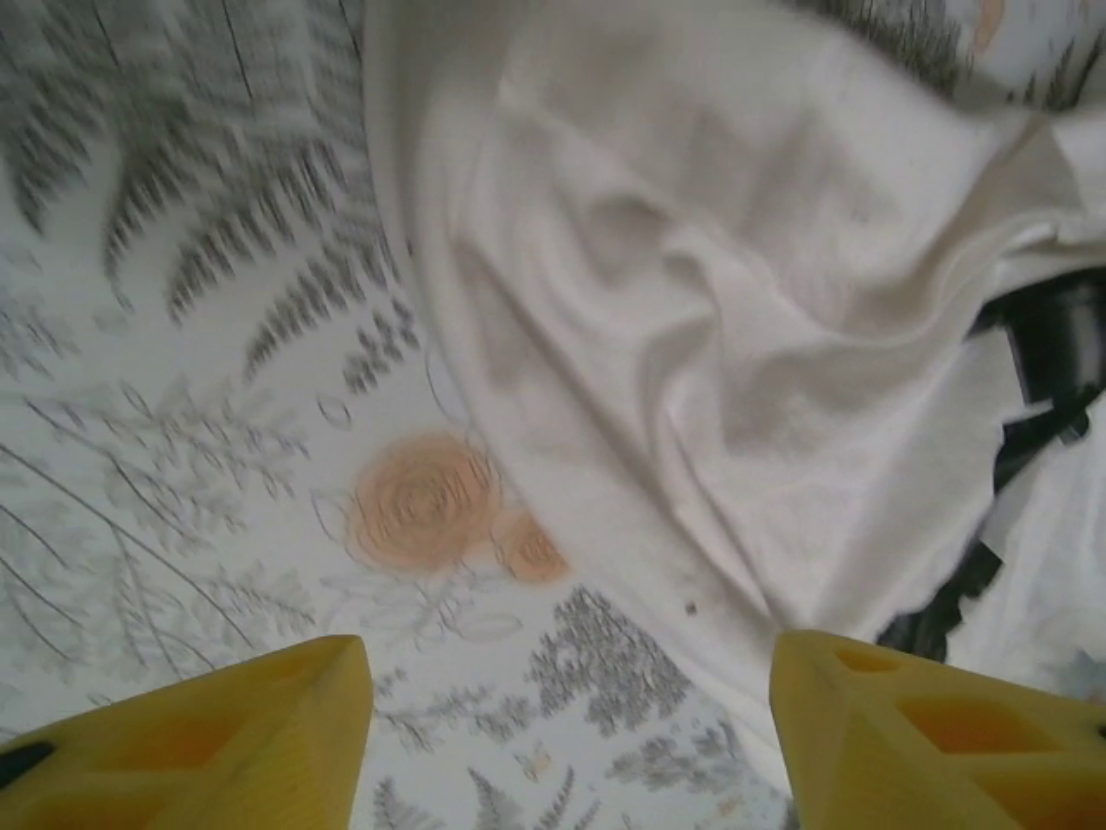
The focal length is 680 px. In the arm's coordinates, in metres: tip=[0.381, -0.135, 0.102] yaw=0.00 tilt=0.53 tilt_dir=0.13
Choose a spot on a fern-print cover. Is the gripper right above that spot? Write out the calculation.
Fern-print cover: pixel (247, 467)
Spot straight below the gripper: (389, 443)
Offset right in the image ≈ -0.031 m
Offset up in the image ≈ 0.001 m
Image right, in the arm's axes = (cos(yaw), sin(yaw)) = (cos(0.00), sin(0.00)) = (1.000, 0.000)
Image up, in the arm's axes = (-sin(yaw), cos(yaw)) = (0.000, 1.000)
Move = offset right · image right + offset up · image up = -0.031 · (1.000, 0.000) + 0.001 · (0.000, 1.000) = (-0.031, 0.001) m
New position = tip + move = (0.381, -0.135) + (-0.031, 0.001) = (0.350, -0.134) m
Length of the move = √((-0.031)² + 0.001²) = 0.031 m
Lined up (within 0.02 m)? 0.031 ≥ 0.02, so no
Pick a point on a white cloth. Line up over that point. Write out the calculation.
White cloth: pixel (712, 246)
Spot straight below the gripper: (389, 443)
Offset right in the image ≈ 0.097 m
Offset up in the image ≈ 0.039 m
Image right, in the arm's axes = (cos(yaw), sin(yaw)) = (cos(0.00), sin(0.00)) = (1.000, 0.000)
Image up, in the arm's axes = (-sin(yaw), cos(yaw)) = (0.000, 1.000)
Move = offset right · image right + offset up · image up = 0.097 · (1.000, 0.000) + 0.039 · (0.000, 1.000) = (0.097, 0.039) m
New position = tip + move = (0.381, -0.135) + (0.097, 0.039) = (0.478, -0.096) m
Length of the move = √(0.097² + 0.039²) = 0.105 m
Lined up before the move (within 0.02 m)? 0.105 ≥ 0.02, so no
